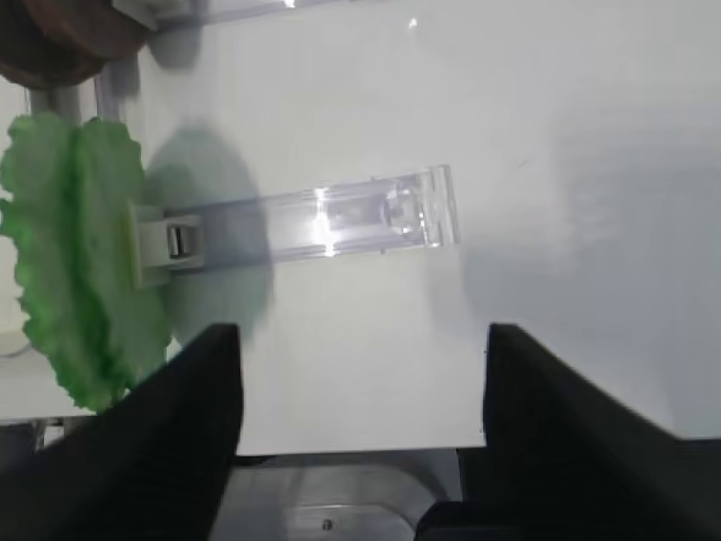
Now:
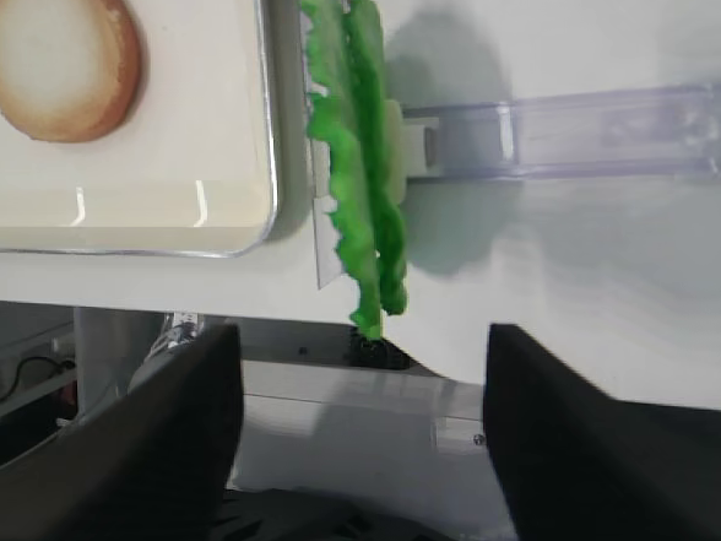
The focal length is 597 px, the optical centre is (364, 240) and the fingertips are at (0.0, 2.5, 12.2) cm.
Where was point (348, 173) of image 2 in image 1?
[33, 262]
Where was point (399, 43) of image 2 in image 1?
[164, 155]
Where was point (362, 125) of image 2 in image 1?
[66, 223]
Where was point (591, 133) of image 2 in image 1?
[320, 221]
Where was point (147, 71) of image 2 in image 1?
out of view
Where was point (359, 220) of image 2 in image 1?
[49, 302]
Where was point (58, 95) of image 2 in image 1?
out of view
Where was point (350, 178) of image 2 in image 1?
[34, 266]
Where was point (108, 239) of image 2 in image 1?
out of view
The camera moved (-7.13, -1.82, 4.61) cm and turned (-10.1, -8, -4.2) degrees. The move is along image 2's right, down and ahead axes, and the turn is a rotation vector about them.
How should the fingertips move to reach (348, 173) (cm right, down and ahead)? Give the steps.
Same point in image 1: (33, 262)
Lens distortion: small
Without the rotation = (33, 262) rotated by (10.1, 8, 4.2) degrees = (135, 138)
Parallax in x = 135 - 348 = -213 px
Pixels from centre = 135 - 364 = -229 px
Depth = (focal length * move right - pixels from centre * move ahead) / parallax = (597 * (-7.13) - (-229) * 4.61) / (-213) = (-4256.61 - (-1055.69)) / (-213) = -3200.92 / (-213) = 15.0 cm
Right of the camera = (x - centre x) * depth / focal length = (348 - 364) * 15.0 / 597 = -0.4 cm
Down from the camera = (y - centre y) * depth / focal length = (173 - 240) * 15.0 / 597 = -1.7 cm
From the fingertips = (right, down, depth) - fingertips = (-0.4, -1.7, 15.0) - (0.0, 2.5, 12.2) = (-0.4, -4.2, 2.8) cm
Between the fingers? no
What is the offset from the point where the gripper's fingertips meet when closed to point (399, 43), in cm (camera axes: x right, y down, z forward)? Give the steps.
Same point in image 1: (164, 155)
Lens distortion: small
Without the rotation = (164, 155) rotated by (10.1, 8, 4.2) degrees = (257, 37)
Parallax in x = 257 - 399 = -142 px
Pixels from centre = 257 - 364 = -107 px
Depth = (focal length * move right - pixels from centre * move ahead) / parallax = (597 * (-7.13) - (-107) * 4.61) / (-142) = (-4256.61 - (-493.27)) / (-142) = -3763.34 / (-142) = 26.5 cm
Right of the camera = (x - centre x) * depth / focal length = (399 - 364) * 26.5 / 597 = 1.6 cm
Down from the camera = (y - centre y) * depth / focal length = (43 - 240) * 26.5 / 597 = -8.7 cm
From the fingertips = (right, down, depth) - fingertips = (1.6, -8.7, 26.5) - (0.0, 2.5, 12.2) = (1.6, -11.2, 14.3) cm
Between the fingers? no
